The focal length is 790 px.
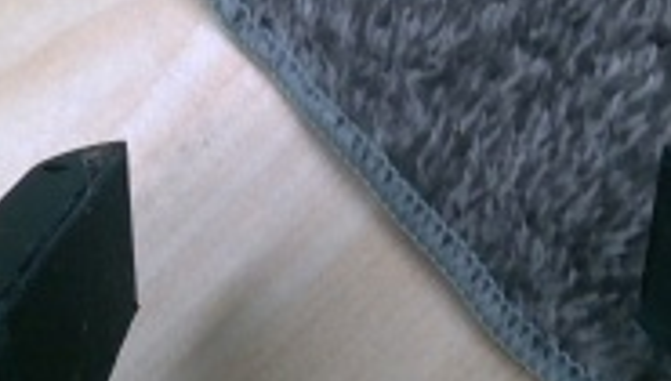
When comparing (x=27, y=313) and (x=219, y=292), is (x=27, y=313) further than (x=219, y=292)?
No

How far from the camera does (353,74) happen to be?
0.416ft

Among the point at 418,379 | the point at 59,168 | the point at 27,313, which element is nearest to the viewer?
the point at 27,313

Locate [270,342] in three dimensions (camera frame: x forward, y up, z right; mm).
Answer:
(117, -22, -10)

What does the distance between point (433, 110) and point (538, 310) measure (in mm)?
34

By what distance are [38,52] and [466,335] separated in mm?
87

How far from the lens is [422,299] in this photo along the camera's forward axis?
0.385ft

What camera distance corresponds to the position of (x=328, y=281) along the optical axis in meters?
0.119

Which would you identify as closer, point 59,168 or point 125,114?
point 59,168

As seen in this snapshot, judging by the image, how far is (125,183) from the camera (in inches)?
3.78

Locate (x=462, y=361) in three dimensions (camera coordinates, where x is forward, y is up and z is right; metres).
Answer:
(0.114, -0.024, 0.018)

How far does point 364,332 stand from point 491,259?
22 mm

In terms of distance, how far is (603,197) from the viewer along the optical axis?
10.3 centimetres

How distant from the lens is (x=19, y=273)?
0.069 m

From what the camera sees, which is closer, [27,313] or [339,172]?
[27,313]

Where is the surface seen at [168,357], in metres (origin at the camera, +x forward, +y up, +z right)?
(0.118, -0.025, -0.025)

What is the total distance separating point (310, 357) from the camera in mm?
116

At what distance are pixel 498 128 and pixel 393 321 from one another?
0.034 meters

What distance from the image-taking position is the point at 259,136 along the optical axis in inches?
5.02

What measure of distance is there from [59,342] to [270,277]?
1.83 inches

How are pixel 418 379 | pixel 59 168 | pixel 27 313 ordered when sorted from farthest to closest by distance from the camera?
pixel 418 379, pixel 59 168, pixel 27 313

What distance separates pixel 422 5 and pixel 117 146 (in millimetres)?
57

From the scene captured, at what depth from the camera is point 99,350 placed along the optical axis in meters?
0.088
